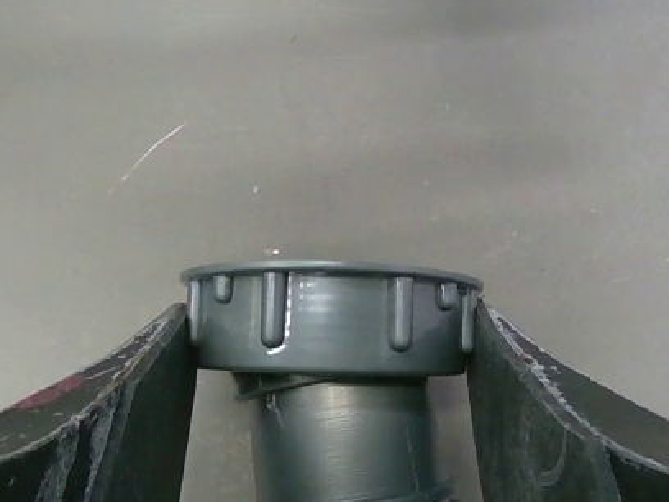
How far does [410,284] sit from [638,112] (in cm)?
14.5

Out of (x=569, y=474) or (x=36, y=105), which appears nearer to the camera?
(x=569, y=474)

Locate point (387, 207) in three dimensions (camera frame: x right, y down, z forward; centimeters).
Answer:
(1.7, -1.4, 20.0)

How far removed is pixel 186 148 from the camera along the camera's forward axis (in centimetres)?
20.1

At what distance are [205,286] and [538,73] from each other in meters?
0.152

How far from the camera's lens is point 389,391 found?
0.421 ft

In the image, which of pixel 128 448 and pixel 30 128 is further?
pixel 30 128

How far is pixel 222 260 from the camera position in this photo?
0.620ft

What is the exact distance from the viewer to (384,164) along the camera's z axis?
20.6 centimetres

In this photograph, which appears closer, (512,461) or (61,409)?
(61,409)

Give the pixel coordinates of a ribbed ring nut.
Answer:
(330, 319)

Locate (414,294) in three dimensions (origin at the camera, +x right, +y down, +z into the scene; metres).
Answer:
(0.016, 0.009, 0.129)

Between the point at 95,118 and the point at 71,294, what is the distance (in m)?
0.058

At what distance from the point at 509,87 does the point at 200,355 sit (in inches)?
5.81

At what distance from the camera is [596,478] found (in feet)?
0.249

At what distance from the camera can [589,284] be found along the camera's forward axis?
197mm

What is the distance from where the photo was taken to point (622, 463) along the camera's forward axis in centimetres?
6.9

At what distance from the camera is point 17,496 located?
2.54 inches
